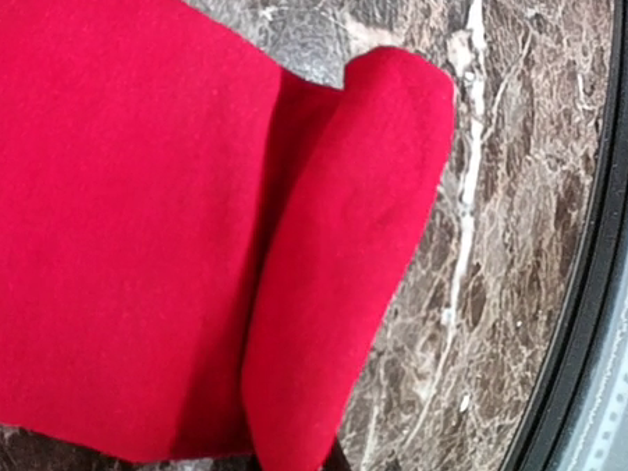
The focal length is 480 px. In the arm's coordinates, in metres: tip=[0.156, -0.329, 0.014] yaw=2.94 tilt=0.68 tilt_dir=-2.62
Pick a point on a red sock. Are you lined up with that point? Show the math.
Red sock: pixel (135, 241)
Where the gripper would land if lowered straight down: (280, 425)
Gap right in the picture ≈ -0.030 m
Gap up in the picture ≈ 0.044 m
Picture right, in the arm's axes = (cos(yaw), sin(yaw)) = (cos(2.94), sin(2.94)) = (-0.980, 0.200)
Picture up, in the arm's axes = (-sin(yaw), cos(yaw)) = (-0.200, -0.980)
Move = gap right · picture right + gap up · picture up = -0.030 · (-0.980, 0.200) + 0.044 · (-0.200, -0.980) = (0.021, -0.049) m
Goal = tip + move = (0.156, -0.329) + (0.021, -0.049) = (0.177, -0.378) m
Length of the move = √(0.021² + (-0.049)²) = 0.053 m
Lined up (within 0.02 m)? 0.053 ≥ 0.02, so no
